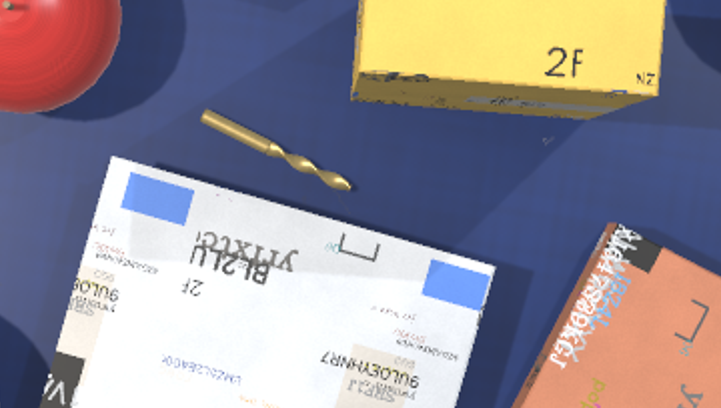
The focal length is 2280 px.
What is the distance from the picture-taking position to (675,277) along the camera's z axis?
822 mm

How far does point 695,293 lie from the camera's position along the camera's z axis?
2.697 feet

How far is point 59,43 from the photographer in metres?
0.79

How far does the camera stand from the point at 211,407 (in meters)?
0.82
